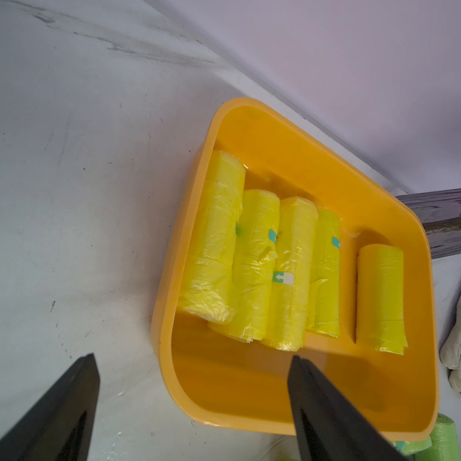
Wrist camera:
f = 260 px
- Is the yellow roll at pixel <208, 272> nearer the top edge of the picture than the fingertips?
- Yes.
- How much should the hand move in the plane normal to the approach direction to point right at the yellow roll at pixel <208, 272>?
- Go 0.3 centimetres right and 3.1 centimetres down.
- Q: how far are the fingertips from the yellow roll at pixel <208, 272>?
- Distance is 10.6 centimetres.
